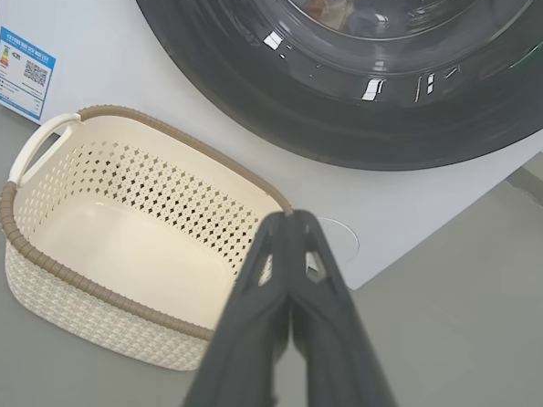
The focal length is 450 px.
the spot at pixel (475,286) depth value (mm)	923
estimated depth of the spot at pixel (200,197) (mm)	585
the spot at pixel (51,100) z-depth (mm)	547
the spot at pixel (245,63) depth value (mm)	427
deeper object, the spot at pixel (31,285) vs the spot at pixel (465,350)	spot at pixel (465,350)
camera range to the spot at pixel (205,235) (mm)	616
